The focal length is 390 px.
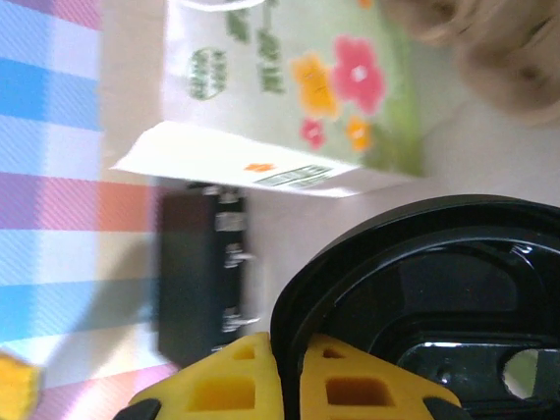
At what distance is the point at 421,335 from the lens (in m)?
0.095

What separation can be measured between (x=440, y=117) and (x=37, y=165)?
1.957ft

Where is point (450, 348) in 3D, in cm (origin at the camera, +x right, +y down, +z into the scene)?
(4.3, 3.5, 9.6)

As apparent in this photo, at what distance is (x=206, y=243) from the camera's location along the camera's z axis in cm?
56.2

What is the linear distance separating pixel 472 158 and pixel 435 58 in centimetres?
10.7

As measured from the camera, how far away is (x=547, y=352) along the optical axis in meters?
0.095

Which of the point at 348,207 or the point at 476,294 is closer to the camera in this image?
the point at 476,294

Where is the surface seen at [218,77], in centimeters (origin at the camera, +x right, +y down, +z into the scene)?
(-3.6, -7.8, 22.7)

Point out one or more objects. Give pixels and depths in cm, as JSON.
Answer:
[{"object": "black lid", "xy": [436, 288], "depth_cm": 9.4}]

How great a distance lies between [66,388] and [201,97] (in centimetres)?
64.5

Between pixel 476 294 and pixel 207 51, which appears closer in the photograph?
pixel 476 294

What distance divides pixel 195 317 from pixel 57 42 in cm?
50.0

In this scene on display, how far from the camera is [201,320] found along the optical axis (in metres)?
0.563

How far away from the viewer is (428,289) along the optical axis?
0.094 m

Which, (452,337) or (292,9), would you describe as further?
(292,9)

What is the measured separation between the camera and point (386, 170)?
0.336 m

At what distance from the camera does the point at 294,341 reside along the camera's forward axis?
8.1 cm

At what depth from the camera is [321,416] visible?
2.27 inches
